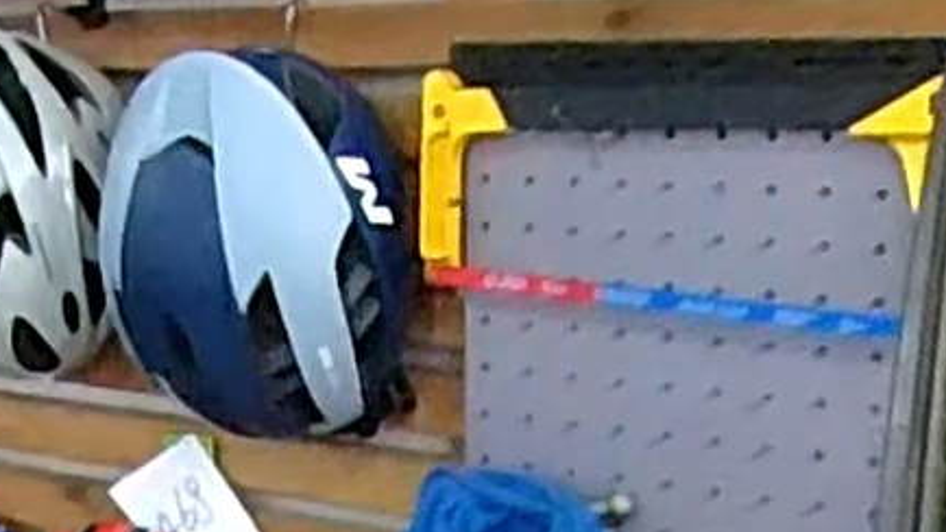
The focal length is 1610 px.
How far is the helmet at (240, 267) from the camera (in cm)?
105.8
